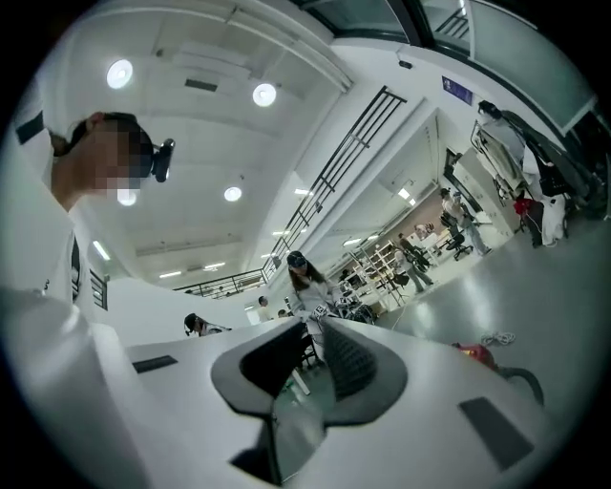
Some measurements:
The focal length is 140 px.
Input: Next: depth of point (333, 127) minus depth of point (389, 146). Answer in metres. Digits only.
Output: 1.00
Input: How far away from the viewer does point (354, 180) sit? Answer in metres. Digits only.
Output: 2.88
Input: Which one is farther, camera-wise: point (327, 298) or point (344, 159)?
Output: point (344, 159)
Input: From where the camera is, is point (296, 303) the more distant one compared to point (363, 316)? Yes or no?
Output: no
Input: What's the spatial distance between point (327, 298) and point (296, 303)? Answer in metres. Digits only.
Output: 0.30
